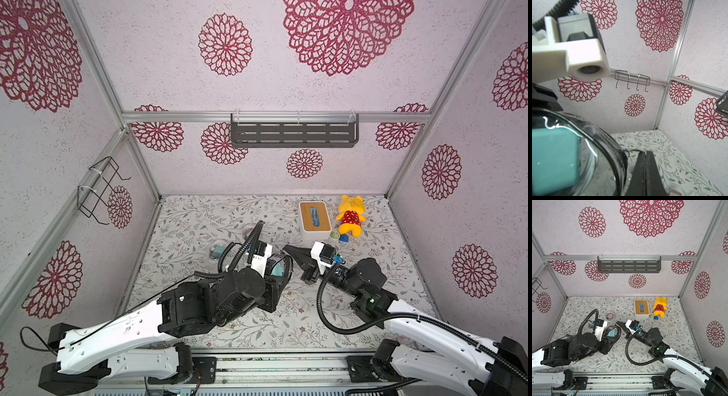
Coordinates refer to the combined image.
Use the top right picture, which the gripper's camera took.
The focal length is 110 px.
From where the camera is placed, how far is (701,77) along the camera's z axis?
2.008 ft

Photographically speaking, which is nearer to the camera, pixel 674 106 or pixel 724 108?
pixel 724 108

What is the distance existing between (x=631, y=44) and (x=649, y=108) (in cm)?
45.8

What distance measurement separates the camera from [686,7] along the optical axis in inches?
28.04

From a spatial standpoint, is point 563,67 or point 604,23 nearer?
point 563,67

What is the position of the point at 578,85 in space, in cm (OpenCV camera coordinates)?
(-27.7, -6.4, 64.4)

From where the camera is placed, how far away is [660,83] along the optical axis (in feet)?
2.661

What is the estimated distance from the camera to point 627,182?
0.450 meters

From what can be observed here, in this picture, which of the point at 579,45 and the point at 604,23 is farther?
the point at 604,23

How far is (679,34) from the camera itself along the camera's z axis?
2.475ft

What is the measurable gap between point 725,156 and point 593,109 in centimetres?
76.0

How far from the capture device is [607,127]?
79.1 centimetres

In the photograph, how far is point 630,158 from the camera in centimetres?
57.0

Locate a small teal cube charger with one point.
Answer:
(549,159)

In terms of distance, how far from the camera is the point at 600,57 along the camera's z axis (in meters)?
0.090

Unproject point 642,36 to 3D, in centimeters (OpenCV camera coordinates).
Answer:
(8.0, -35.9, 67.5)

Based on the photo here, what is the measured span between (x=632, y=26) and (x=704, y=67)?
1.591ft

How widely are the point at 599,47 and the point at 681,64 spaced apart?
0.802 meters
